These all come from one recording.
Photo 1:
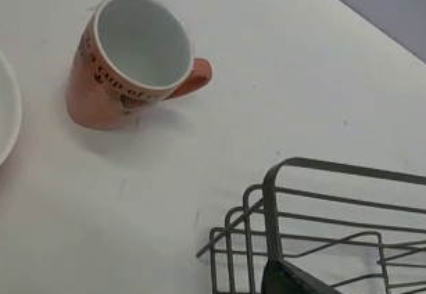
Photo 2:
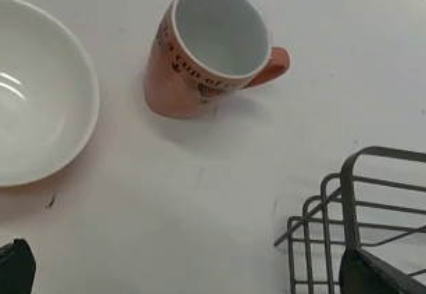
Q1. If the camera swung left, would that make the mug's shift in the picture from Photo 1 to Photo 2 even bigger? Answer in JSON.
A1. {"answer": "yes"}

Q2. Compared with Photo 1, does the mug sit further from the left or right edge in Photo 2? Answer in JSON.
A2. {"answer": "left"}

